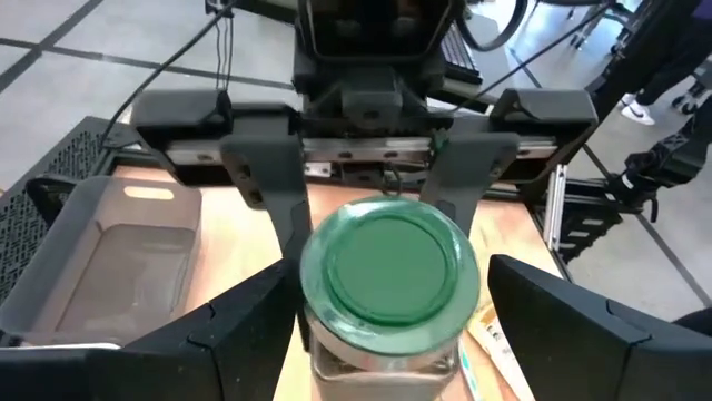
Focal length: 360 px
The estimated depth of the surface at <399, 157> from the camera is 16.2 cm.
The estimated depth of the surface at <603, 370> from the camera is 6.3 cm.
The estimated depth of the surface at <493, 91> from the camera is 86.2 cm.
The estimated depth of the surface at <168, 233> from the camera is 48.6 cm.
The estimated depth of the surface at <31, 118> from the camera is 170.3 cm.
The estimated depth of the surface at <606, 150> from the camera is 261.2 cm.
